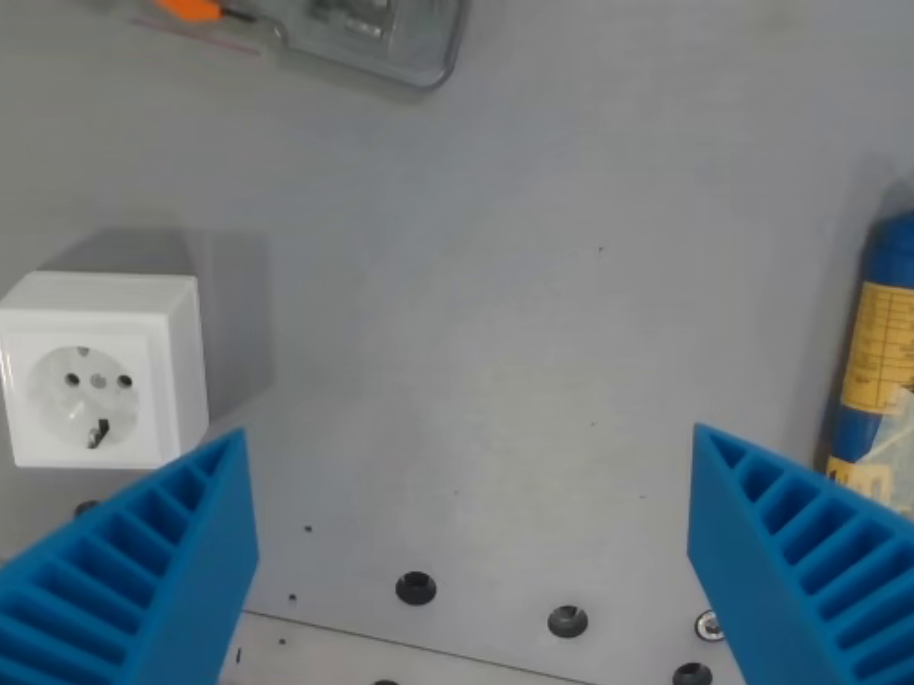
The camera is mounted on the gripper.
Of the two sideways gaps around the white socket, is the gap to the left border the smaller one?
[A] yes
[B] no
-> A
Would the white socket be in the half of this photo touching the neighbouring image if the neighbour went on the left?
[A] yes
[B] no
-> A
